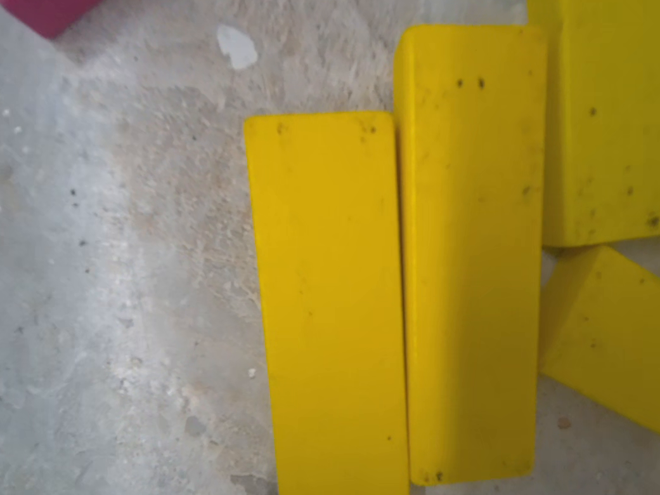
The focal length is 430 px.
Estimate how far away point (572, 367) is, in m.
0.099
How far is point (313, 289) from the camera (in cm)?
8.9
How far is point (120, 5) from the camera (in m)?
0.092
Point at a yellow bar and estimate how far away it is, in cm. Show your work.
Position in the image: (322, 161)
Edge pixels: (266, 339), (402, 326)
Apparent size = √((402 - 266)² + (339 - 326)²) = 137 px
Actual size ≈ 2.9 cm
Distance from the camera = focal length · actual size / apparent size = 430 · 2.9 / 137 = 9.1 cm
